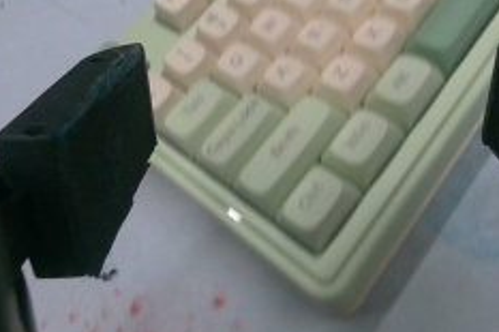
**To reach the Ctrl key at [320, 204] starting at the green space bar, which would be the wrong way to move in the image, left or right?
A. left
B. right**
B

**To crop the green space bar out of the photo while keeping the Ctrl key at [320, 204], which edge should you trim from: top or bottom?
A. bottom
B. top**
B

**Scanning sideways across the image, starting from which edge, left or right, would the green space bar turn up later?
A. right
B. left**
B

